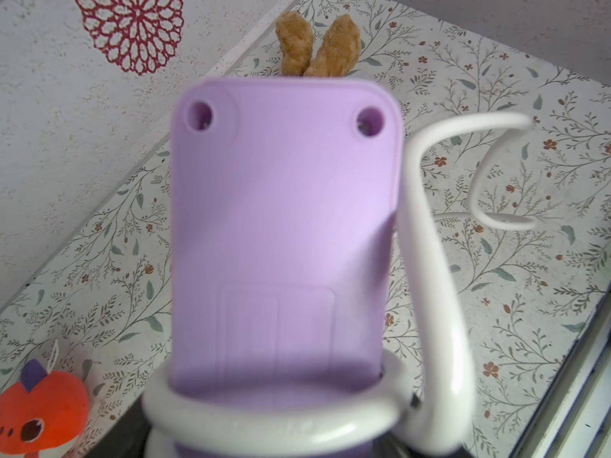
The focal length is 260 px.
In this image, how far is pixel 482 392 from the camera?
34.6 cm

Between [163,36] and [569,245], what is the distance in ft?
2.252

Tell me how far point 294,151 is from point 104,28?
0.476m

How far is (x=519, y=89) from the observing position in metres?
0.460

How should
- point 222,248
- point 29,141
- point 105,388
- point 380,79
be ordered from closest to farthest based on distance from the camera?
point 222,248 → point 29,141 → point 105,388 → point 380,79

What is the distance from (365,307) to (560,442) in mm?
441

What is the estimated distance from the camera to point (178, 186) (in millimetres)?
58

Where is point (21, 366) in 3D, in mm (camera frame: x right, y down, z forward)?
(-481, 220, 389)

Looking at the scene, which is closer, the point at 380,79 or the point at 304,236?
the point at 304,236

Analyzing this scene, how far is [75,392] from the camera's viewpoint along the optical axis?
0.333 m

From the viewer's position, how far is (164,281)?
0.413 meters

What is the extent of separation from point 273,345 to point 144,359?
1.421 feet

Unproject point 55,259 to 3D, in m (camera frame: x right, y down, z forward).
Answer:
(-0.472, 0.054, 0.441)

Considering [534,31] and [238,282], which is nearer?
[238,282]

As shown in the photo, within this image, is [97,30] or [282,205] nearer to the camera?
[282,205]

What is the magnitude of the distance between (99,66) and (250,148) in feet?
1.557

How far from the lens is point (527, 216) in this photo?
404 mm

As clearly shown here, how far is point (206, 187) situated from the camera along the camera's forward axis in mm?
58

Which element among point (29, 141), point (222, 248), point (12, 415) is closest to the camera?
point (222, 248)

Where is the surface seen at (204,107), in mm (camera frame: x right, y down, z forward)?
(-24, -27, 58)

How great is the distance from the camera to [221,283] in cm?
6.1

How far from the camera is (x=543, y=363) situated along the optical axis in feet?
1.155

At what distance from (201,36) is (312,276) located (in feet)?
1.882
